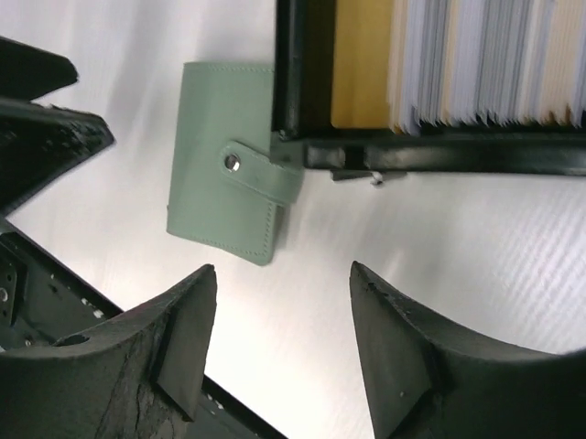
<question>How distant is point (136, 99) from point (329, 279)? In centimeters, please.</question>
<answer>About 18.0 cm apart.</answer>
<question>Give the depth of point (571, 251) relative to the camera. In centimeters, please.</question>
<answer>Close to 15.2 cm.</answer>
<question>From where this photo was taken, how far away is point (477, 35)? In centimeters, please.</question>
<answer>It's roughly 12.0 cm from the lens.</answer>
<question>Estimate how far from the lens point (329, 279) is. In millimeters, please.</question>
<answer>Approximately 203 mm.</answer>
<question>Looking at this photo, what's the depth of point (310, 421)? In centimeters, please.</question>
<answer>Estimated at 22.2 cm.</answer>
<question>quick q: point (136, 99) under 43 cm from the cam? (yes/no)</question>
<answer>yes</answer>
